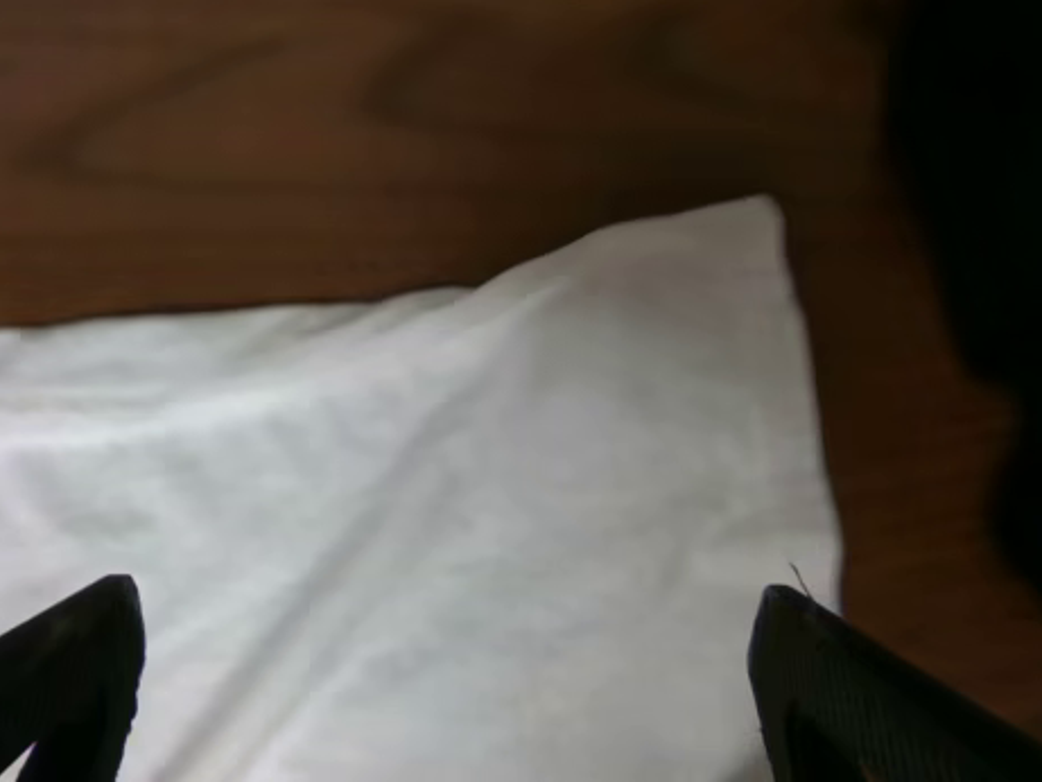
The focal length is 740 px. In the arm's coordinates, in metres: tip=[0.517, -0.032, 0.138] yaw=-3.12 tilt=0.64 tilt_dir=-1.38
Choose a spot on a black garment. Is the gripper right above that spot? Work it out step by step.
Black garment: pixel (1034, 62)
Where the gripper would land: (505, 570)
Offset right in the picture ≈ 0.158 m
Offset up in the picture ≈ 0.148 m
Picture right, in the arm's axes = (cos(yaw), sin(yaw)) = (cos(-3.12), sin(-3.12)) = (-1.000, -0.022)
Picture up, in the arm's axes = (-sin(yaw), cos(yaw)) = (0.022, -1.000)
Move = offset right × picture right + offset up × picture up = 0.158 × (-1.000, -0.022) + 0.148 × (0.022, -1.000) = (-0.155, -0.151) m
Goal = tip + move = (0.517, -0.032) + (-0.155, -0.151) = (0.362, -0.183) m
Distance to move = √((-0.155)² + (-0.151)²) = 0.216 m
Lined up (within 0.02 m)? 0.216 ≥ 0.02, so no
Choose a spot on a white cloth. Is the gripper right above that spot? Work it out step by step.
White cloth: pixel (450, 500)
Where the gripper would land: (505, 570)
Offset right in the picture ≈ -0.019 m
Offset up in the picture ≈ 0.022 m
Picture right, in the arm's axes = (cos(yaw), sin(yaw)) = (cos(-3.12), sin(-3.12)) = (-1.000, -0.022)
Picture up, in the arm's axes = (-sin(yaw), cos(yaw)) = (0.022, -1.000)
Move = offset right × picture right + offset up × picture up = -0.019 × (-1.000, -0.022) + 0.022 × (0.022, -1.000) = (0.019, -0.022) m
Goal = tip + move = (0.517, -0.032) + (0.019, -0.022) = (0.536, -0.054) m
Distance to move = √(0.019² + (-0.022)²) = 0.029 m
Lined up (within 0.02 m)? 0.029 ≥ 0.02, so no
